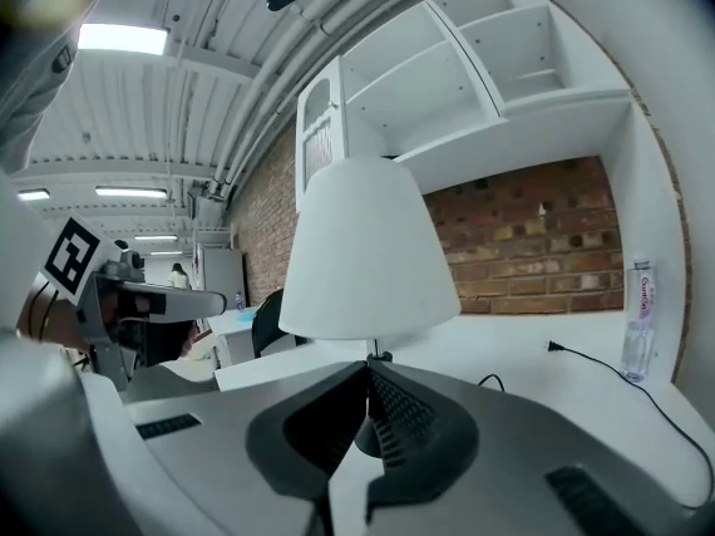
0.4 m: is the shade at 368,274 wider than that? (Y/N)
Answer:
N
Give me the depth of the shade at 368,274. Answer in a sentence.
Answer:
It's 0.150 m away.
